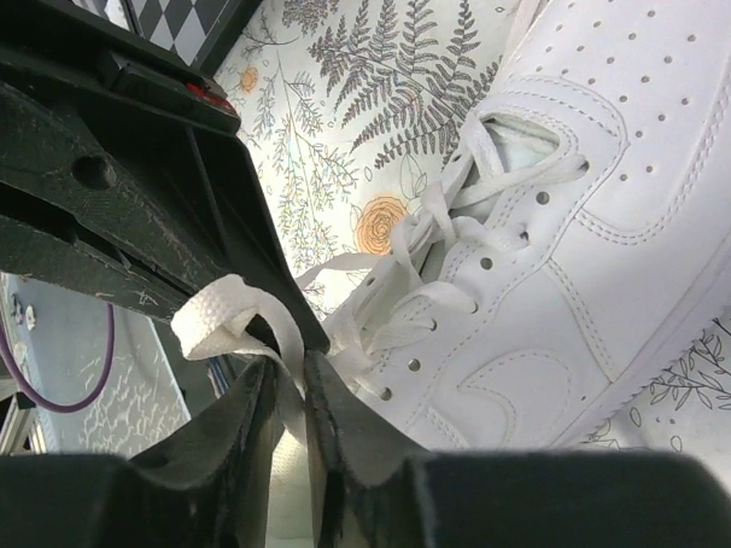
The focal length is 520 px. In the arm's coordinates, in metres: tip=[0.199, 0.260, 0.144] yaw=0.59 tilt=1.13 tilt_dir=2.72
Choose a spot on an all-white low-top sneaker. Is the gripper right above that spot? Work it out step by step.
All-white low-top sneaker: at (601, 219)
Spot straight below the gripper: (289, 358)
Offset right in the image ≈ 0.057 m
Offset up in the image ≈ 0.041 m
Image right, in the arm's axes = (cos(yaw), sin(yaw)) = (cos(0.59), sin(0.59)) = (0.831, 0.556)
Image up, in the arm's axes = (-sin(yaw), cos(yaw)) = (-0.556, 0.831)
Move = offset right × image right + offset up × image up = 0.057 × (0.831, 0.556) + 0.041 × (-0.556, 0.831) = (0.025, 0.066) m
New position = tip + move = (0.199, 0.260) + (0.025, 0.066) = (0.224, 0.326) m
Length of the move = √(0.025² + 0.066²) = 0.071 m
Lined up (within 0.02 m)? 0.071 ≥ 0.02, so no
